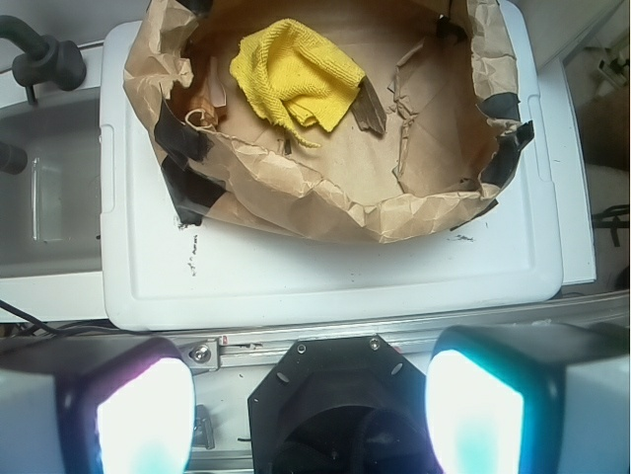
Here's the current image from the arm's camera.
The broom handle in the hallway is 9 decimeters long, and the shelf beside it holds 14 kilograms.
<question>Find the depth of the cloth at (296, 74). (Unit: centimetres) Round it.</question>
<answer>It's 26 cm away.</answer>
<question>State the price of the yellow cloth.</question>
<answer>Can't tell from the photo.</answer>
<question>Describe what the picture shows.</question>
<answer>A crumpled brown paper container patched with black tape sits on a white plastic lid and holds a yellow cloth and some brown scraps, with parts of a gripper at the bottom of the view.</answer>
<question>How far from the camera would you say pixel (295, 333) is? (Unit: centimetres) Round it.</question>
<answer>The camera is 28 cm from pixel (295, 333).</answer>
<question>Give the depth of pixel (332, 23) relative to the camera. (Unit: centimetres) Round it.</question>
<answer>28 cm.</answer>
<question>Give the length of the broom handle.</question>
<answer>The broom handle is 9 decimeters long.</answer>
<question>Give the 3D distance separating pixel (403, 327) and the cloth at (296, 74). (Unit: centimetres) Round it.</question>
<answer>Approximately 23 cm.</answer>
